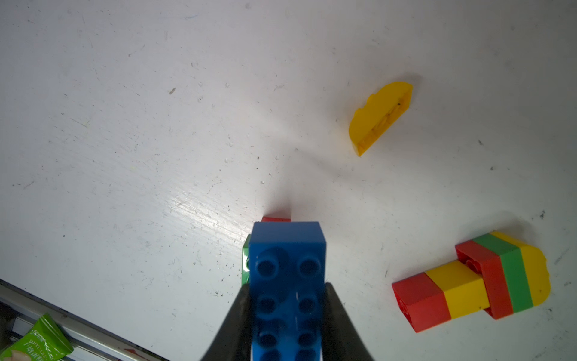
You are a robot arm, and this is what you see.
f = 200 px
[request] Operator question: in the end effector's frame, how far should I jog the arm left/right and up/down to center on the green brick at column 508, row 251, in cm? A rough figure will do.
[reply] It's 21 centimetres to the right and 6 centimetres down in the gripper's frame.
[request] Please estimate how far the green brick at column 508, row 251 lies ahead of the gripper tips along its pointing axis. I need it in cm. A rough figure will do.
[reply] 8 centimetres or so.
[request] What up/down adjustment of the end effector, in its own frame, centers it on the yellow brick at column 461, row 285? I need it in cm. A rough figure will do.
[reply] Move 9 centimetres down.
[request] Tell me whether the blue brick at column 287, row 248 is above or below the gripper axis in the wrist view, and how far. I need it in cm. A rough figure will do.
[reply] Should be 3 centimetres up.
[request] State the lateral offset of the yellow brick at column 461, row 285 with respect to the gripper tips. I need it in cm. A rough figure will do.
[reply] Roughly 17 centimetres to the right.
